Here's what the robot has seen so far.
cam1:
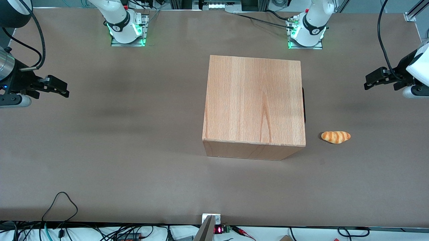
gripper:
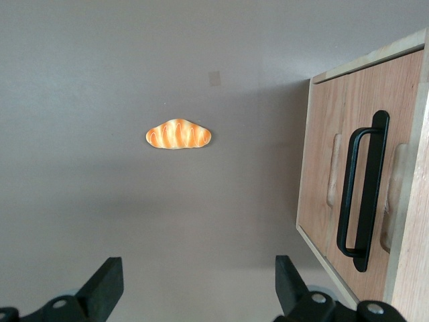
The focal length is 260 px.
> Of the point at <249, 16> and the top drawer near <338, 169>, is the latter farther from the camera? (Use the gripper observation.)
no
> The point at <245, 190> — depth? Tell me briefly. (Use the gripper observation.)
It's about 59.2 cm away.
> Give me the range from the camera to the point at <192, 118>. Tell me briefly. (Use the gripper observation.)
The point at <192, 118> sits about 56.5 cm away.
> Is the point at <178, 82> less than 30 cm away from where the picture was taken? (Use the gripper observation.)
no
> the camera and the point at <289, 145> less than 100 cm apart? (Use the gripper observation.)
yes
